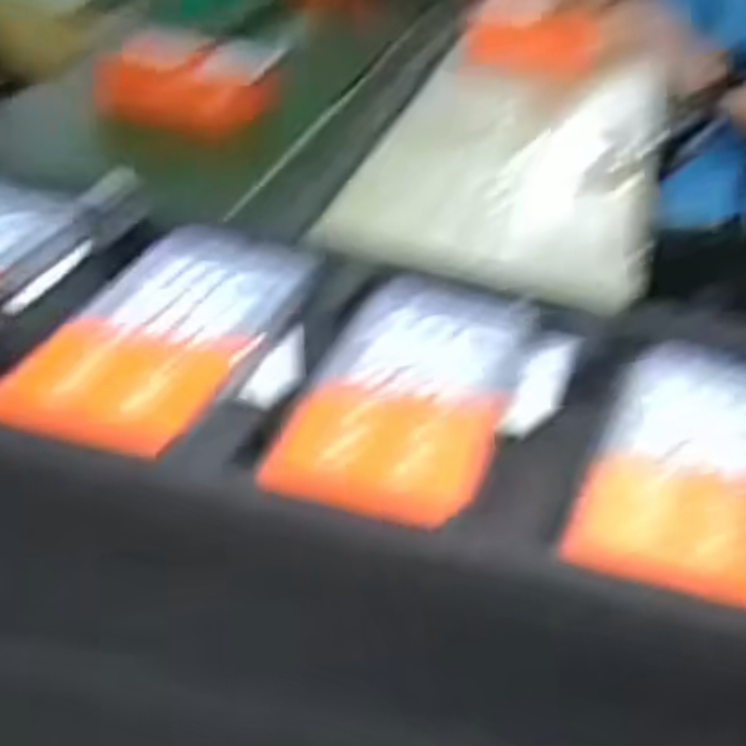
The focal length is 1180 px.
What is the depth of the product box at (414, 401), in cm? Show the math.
Edges: (437, 281), (361, 513)
Real span ≈ 10.5 cm
Apparent span = √((437 − 361)² + (513 − 281)²) = 244 px
Distance = focal length × real span / apparent span = 1180 × 10.5 / 244 = 50.8 cm
